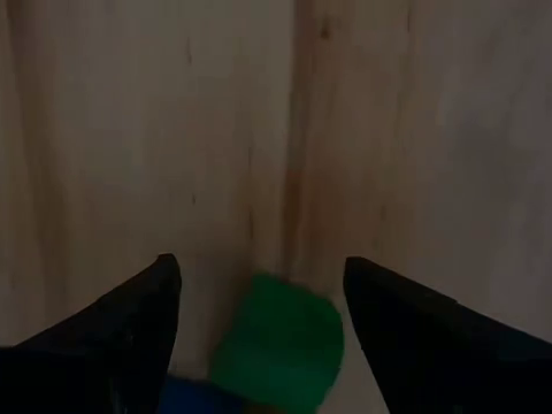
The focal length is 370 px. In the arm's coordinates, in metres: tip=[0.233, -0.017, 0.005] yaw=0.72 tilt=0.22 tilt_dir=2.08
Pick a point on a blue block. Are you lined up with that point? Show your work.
Blue block: pixel (192, 398)
Going straight down, the gripper lands at: (267, 272)
Error right in the image: about -0.024 m
Error up in the image: about -0.041 m
Image right, in the arm's axes = (cos(yaw), sin(yaw)) = (cos(0.72), sin(0.72)) = (0.752, 0.659)
Image up, in the arm's axes = (-sin(yaw), cos(yaw)) = (-0.659, 0.752)
Move = error right * image right + error up * image up = -0.024 * (0.752, 0.659) + (-0.041) * (-0.659, 0.752) = (0.009, -0.047) m
Goal = tip + move = (0.233, -0.017) + (0.009, -0.047) = (0.242, -0.064) m
Distance to move = sqrt(0.009^2 + (-0.047)^2) = 0.048 m
Lined up (within 0.02 m)? 0.048 >= 0.02, so no
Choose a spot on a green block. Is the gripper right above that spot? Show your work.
Green block: pixel (280, 352)
Going straight down, the gripper lands at: (267, 272)
Error right in the image: about 0.002 m
Error up in the image: about -0.019 m
Image right, in the arm's axes = (cos(yaw), sin(yaw)) = (cos(0.72), sin(0.72)) = (0.752, 0.659)
Image up, in the arm's axes = (-sin(yaw), cos(yaw)) = (-0.659, 0.752)
Move = error right * image right + error up * image up = 0.002 * (0.752, 0.659) + (-0.019) * (-0.659, 0.752) = (0.014, -0.013) m
Goal = tip + move = (0.233, -0.017) + (0.014, -0.013) = (0.247, -0.030) m
Distance to move = sqrt(0.014^2 + (-0.013)^2) = 0.019 m
Lined up (within 0.02 m)? 0.019 < 0.02, so yes
